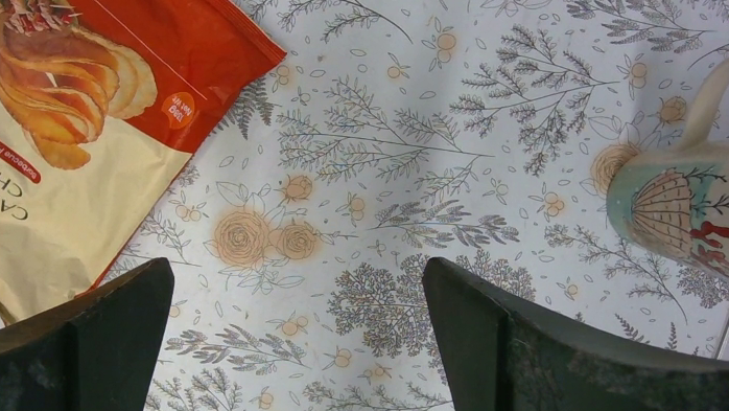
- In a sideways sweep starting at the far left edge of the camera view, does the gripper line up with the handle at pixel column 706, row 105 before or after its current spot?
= after
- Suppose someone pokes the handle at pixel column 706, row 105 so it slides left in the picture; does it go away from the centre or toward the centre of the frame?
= toward the centre
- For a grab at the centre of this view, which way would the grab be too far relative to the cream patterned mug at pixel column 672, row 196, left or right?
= left
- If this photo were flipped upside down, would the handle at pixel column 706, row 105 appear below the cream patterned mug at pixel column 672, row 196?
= yes
